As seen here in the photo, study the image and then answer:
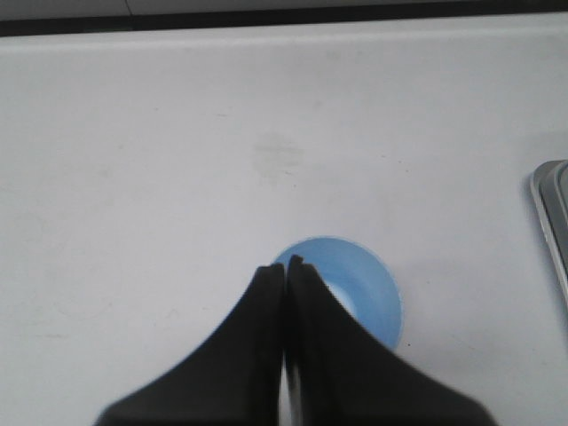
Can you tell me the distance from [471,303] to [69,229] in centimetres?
29.4

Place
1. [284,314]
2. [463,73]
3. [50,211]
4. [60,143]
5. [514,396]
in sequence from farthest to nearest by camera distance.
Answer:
[463,73], [60,143], [50,211], [514,396], [284,314]

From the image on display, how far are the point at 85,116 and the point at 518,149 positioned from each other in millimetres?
349

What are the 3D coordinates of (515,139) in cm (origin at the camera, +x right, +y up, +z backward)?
(18.5, 4.3, -35.2)

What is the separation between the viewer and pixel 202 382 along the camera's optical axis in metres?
0.066

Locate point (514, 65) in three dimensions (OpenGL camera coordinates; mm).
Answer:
(198, 111, -379)

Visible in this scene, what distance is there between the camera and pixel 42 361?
290 mm

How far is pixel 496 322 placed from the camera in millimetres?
302

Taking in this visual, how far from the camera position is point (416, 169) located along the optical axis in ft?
1.126

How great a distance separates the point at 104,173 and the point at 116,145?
25 mm

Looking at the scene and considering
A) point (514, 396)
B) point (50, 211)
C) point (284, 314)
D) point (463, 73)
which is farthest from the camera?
point (463, 73)

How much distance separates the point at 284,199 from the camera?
33.4 centimetres

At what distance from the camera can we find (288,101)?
365mm

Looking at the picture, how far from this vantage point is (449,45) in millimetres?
386

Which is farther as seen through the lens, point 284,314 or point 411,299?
point 411,299

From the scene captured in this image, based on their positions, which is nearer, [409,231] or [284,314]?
[284,314]

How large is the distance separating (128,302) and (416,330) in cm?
20.0

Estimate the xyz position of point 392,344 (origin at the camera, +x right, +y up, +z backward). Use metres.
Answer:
(0.055, -0.077, -0.223)

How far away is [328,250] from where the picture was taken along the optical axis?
0.249 meters

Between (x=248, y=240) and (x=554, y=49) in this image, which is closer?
(x=248, y=240)

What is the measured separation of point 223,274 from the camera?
31.3cm

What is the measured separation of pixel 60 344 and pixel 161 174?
13.6 centimetres

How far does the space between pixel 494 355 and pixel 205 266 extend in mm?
207
